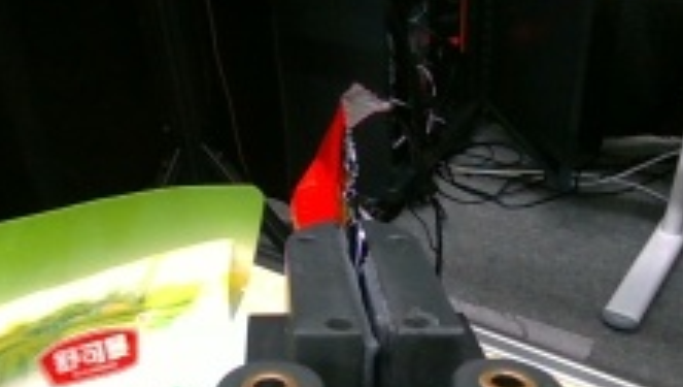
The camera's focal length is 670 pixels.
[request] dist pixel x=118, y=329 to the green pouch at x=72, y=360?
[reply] roughly 2.2 centimeters
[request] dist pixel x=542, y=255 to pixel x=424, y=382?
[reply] roughly 161.5 centimeters
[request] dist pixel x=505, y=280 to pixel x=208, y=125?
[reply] roughly 76.0 centimeters
